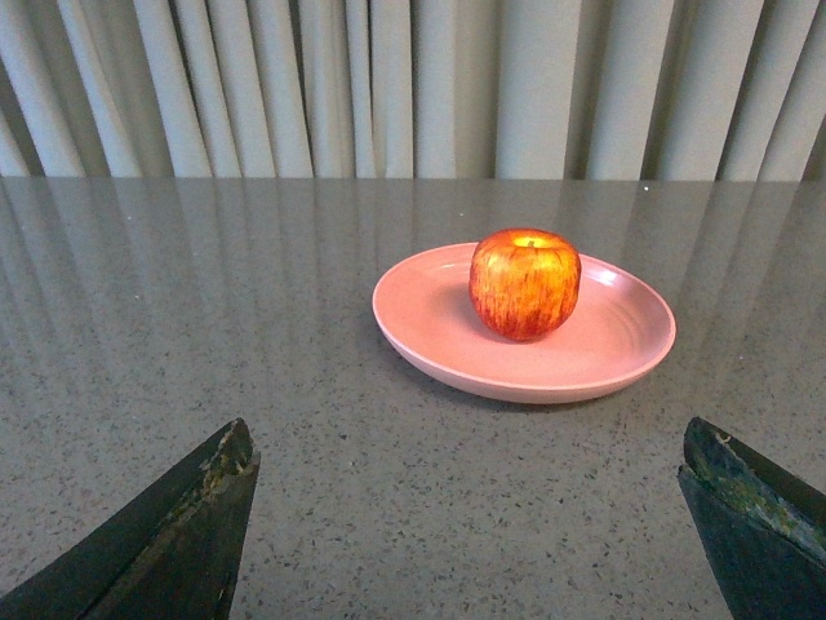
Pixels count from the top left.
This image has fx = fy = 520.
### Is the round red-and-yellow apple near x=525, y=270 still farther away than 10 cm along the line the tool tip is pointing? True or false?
true

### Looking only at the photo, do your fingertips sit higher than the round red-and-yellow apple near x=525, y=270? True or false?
False.

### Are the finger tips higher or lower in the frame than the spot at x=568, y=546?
The finger tips are higher in the frame.

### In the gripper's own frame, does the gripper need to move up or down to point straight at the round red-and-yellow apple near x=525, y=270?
In the end effector's frame, the vertical direction toward the round red-and-yellow apple near x=525, y=270 is down.

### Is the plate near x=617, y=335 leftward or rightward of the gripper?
The plate near x=617, y=335 is positioned to the gripper's right.

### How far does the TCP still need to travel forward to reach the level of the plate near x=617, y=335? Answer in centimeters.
Measured along the approach axis, the fingertips are short of the plate near x=617, y=335 by 20.4 cm.

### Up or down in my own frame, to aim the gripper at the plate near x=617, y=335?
For pointing at the plate near x=617, y=335, the required vertical shift in the tool frame is down.

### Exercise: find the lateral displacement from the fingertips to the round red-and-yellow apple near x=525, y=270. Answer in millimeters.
To be in line with the round red-and-yellow apple near x=525, y=270, the fingertips should slide 56 mm to the right.

